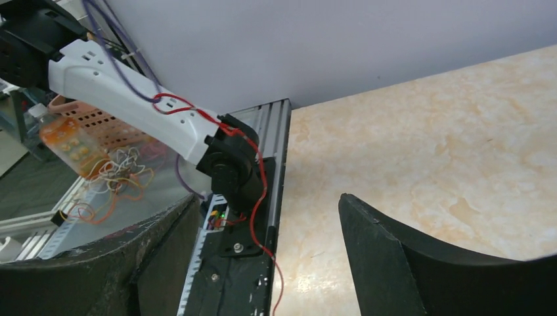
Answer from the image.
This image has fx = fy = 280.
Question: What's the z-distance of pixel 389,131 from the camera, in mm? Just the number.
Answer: 491

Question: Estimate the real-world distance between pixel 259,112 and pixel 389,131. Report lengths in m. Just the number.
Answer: 0.317

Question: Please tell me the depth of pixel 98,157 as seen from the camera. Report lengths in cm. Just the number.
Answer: 69.0

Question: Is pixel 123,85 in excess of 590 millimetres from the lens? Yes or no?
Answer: no

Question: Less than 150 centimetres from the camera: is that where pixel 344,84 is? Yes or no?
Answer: yes

